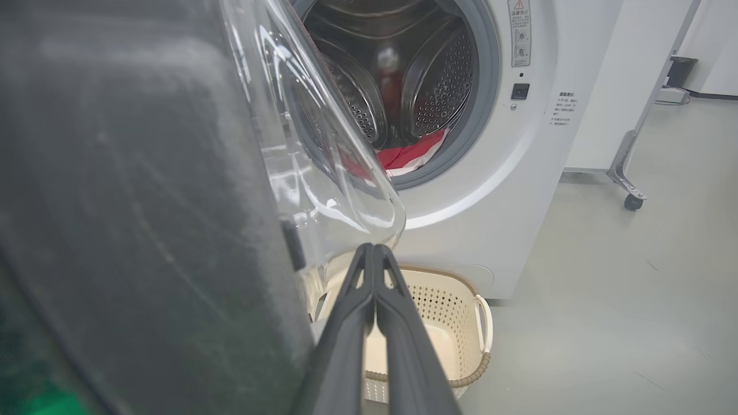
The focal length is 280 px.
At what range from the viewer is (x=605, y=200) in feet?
3.432

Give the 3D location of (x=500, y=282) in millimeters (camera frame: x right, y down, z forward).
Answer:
(282, 129, 605)

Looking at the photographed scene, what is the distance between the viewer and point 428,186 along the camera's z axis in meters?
0.493

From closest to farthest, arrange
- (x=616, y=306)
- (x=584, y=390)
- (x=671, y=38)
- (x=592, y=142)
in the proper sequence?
(x=584, y=390), (x=616, y=306), (x=671, y=38), (x=592, y=142)

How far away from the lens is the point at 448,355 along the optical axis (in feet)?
1.828

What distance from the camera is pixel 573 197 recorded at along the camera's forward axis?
1.062m

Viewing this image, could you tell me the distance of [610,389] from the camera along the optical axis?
1.655 feet

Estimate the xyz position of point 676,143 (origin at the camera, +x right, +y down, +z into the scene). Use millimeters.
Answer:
(1785, -462, 1546)

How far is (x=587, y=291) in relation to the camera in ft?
2.279

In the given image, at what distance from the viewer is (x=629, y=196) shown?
3.265 feet

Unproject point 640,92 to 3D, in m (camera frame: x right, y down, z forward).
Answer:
(0.896, -0.431, 0.888)

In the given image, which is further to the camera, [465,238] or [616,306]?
[616,306]

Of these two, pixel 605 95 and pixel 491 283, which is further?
pixel 605 95

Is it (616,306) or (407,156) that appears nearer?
(407,156)

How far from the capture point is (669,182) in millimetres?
1166

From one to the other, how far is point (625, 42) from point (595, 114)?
0.740ft

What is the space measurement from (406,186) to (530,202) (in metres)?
0.212

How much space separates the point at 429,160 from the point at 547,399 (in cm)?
47.8

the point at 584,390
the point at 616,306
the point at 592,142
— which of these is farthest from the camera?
the point at 592,142

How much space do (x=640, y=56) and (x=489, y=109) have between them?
85.7cm

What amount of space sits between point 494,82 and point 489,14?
0.271 ft

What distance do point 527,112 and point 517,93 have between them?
0.033 metres

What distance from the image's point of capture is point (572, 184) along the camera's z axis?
3.757 ft
